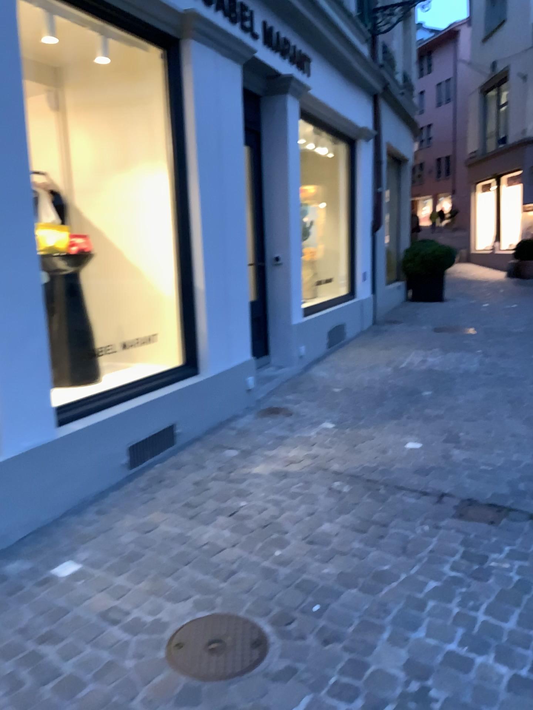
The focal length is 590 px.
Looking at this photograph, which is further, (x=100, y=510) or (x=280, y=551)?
(x=100, y=510)

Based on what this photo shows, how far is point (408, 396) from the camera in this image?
4.69 metres

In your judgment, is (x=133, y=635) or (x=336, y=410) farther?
(x=336, y=410)

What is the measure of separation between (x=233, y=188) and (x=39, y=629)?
316cm

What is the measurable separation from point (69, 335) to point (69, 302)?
0.66ft

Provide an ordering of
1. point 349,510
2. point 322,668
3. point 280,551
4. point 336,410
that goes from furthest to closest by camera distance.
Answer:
point 336,410
point 349,510
point 280,551
point 322,668

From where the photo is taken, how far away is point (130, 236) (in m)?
4.20

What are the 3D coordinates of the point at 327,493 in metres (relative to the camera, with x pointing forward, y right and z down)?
(3.03, 0.32, 0.75)

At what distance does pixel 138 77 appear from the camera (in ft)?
13.1

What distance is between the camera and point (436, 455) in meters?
3.51

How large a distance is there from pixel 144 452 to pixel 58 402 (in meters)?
0.65

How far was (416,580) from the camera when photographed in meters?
2.27

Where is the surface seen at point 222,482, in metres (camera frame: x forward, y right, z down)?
(3.19, -0.23, 0.73)

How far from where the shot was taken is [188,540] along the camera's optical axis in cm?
261

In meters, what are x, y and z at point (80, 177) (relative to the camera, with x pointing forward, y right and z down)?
(4.28, -1.33, -1.22)

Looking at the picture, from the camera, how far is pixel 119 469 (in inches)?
129

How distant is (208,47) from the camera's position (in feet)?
13.0

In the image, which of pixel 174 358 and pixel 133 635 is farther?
pixel 174 358

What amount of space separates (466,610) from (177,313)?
2.68 m

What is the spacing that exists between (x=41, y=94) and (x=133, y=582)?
3557 millimetres

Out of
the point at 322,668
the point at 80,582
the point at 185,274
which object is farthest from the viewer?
the point at 185,274

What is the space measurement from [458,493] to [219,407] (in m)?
1.78

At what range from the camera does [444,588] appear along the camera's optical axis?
221 cm
